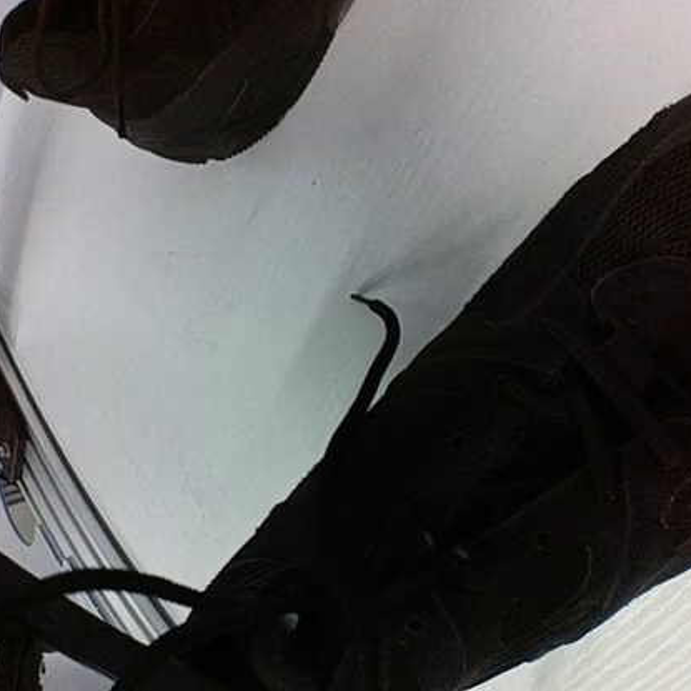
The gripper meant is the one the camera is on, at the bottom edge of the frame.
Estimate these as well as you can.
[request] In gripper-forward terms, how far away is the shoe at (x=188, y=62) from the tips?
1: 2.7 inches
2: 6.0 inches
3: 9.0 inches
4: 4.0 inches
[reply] 2
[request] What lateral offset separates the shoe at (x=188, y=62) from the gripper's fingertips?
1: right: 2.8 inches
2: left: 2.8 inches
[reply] 2
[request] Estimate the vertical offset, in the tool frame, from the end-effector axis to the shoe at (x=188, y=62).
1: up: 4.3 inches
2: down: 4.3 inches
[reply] 1
